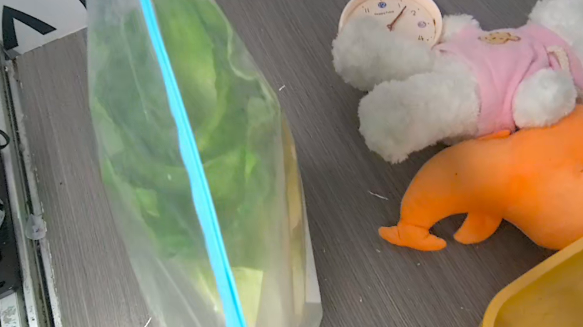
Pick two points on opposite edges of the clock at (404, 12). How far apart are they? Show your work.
True size ≈ 11.6 cm
Edge pixels: (348, 2), (441, 20)
Apparent size = √((441 − 348)² + (20 − 2)²) = 95 px
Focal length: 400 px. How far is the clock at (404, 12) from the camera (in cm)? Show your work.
Distance = focal length × true size ÷ apparent size = 400 × 11.6 ÷ 95 = 48.8 cm
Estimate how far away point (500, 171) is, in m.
0.357
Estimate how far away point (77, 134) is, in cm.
52.0
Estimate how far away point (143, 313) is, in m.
0.421
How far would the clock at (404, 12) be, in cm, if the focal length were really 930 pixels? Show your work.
Distance = focal length × true size ÷ apparent size = 930 × 11.6 ÷ 95 = 113.6 cm
